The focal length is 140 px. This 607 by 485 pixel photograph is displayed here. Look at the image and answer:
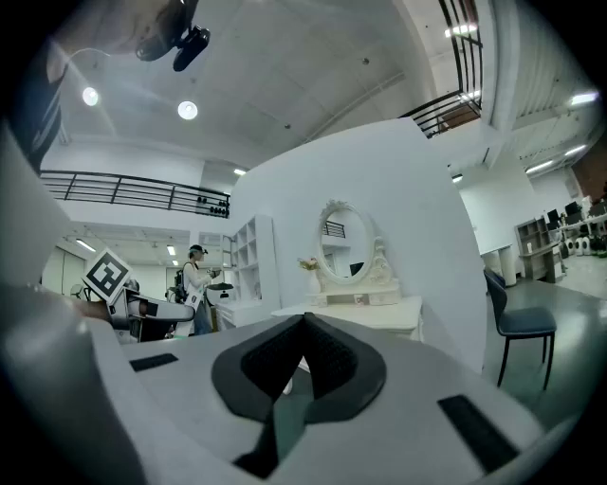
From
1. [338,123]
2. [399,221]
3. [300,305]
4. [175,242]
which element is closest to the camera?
[399,221]

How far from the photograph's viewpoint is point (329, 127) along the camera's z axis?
424.4cm

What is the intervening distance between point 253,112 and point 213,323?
544.4 cm

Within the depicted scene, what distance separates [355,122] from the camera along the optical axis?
3.672m

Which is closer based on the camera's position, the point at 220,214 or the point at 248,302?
the point at 248,302

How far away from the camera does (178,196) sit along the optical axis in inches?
114.88

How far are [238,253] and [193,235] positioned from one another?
1698 millimetres

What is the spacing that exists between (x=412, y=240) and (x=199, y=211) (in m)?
4.553

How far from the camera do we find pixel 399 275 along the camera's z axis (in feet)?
2.674

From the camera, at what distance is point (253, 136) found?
407.9cm

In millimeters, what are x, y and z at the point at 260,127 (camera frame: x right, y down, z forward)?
(-1443, -3752, 3838)

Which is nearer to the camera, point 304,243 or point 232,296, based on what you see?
point 304,243

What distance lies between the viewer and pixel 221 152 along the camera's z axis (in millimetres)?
3850

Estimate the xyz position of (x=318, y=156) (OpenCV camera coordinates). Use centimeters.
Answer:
(14.7, -92.5, 141.3)

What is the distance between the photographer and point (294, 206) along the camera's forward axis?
5.287 ft

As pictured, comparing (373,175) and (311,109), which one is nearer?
(373,175)

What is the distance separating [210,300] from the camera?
7.255 feet

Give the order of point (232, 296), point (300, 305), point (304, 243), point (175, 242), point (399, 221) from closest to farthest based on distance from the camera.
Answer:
1. point (399, 221)
2. point (300, 305)
3. point (304, 243)
4. point (232, 296)
5. point (175, 242)

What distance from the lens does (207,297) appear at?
2.216 m

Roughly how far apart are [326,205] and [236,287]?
6.242ft

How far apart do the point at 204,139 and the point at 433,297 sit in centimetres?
618.1

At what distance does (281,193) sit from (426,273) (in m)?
1.747

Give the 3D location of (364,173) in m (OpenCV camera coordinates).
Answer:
(0.481, -0.549, 1.038)
